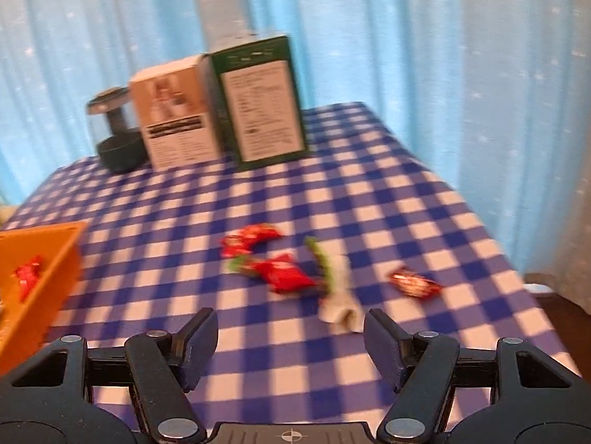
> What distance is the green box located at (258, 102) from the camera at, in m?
0.570m
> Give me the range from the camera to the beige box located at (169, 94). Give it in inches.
24.8in
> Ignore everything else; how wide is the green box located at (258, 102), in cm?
12.6cm
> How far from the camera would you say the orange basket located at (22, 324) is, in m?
0.329m
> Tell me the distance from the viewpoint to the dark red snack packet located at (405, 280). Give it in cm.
35.3cm
